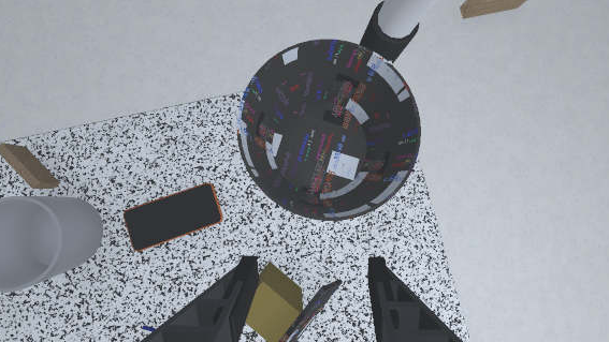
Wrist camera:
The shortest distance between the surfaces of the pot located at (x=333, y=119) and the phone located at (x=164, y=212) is 10.4cm.
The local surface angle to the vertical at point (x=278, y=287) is 1°.
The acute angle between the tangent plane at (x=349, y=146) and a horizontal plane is 0°.
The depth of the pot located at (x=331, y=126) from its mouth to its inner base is 16.9cm.
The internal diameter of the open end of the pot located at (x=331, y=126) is 21.8cm.
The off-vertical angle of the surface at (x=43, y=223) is 90°.
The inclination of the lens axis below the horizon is 86°.
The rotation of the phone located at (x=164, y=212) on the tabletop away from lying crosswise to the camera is 19°.
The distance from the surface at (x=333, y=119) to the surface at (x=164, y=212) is 32.4cm.
